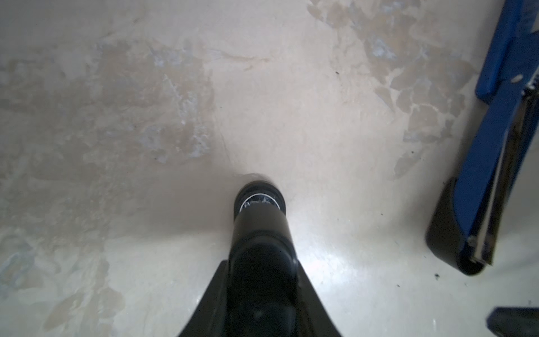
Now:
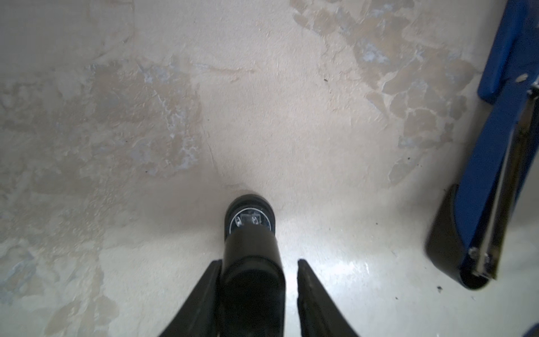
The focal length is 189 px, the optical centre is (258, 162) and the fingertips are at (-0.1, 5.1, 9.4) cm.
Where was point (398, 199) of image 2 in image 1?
[402, 191]
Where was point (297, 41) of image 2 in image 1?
[310, 32]
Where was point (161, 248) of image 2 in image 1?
[170, 238]
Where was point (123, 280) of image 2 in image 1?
[130, 271]
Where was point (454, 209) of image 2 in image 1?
[454, 200]
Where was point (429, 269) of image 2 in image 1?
[428, 258]
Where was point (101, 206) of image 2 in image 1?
[107, 194]
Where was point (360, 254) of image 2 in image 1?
[366, 243]
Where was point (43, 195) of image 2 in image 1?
[43, 181]
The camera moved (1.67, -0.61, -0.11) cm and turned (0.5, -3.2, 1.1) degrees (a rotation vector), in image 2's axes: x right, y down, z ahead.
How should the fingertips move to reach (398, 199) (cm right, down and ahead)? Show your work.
Match in image 1: (402, 191)
Lens distortion: small
Corrected for the turn = (402, 191) rotated by (-0.5, 3.2, -1.1) degrees = (420, 191)
Disparity in x = 420 - 398 = 22 px
Pixels from centre = 420 - 258 = 162 px
Depth = (focal length · move right - pixels from centre · move ahead) / disparity = (189 · 1.67 - 162 · (-0.11)) / 22 = (315.63 - (-17.82)) / 22 = 333.45 / 22 = 15.2 cm
Right of the camera ≈ 11.3 cm
Down from the camera ≈ 2.8 cm
Offset = (right, down, depth) - fingertips = (11.3, 2.8, 15.2) - (-0.1, 5.1, 9.4) = (11.4, -2.3, 5.8) cm
If I closed now, would that point be between the fingertips? no
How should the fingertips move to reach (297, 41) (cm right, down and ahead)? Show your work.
Match in image 1: (310, 32)
Lens distortion: small
Corrected for the turn = (310, 32) rotated by (-0.5, 3.2, -1.1) degrees = (319, 31)
Disparity in x = 319 - 297 = 22 px
Pixels from centre = 319 - 258 = 61 px
Depth = (focal length · move right - pixels from centre · move ahead) / disparity = (189 · 1.67 - 61 · (-0.11)) / 22 = (315.63 - (-6.71)) / 22 = 322.34 / 22 = 14.7 cm
Right of the camera ≈ 3.0 cm
Down from the camera ≈ -8.8 cm
Offset = (right, down, depth) - fingertips = (3.0, -8.8, 14.7) - (-0.1, 5.1, 9.4) = (3.1, -13.9, 5.3) cm
If I closed now, would that point be between the fingertips? no
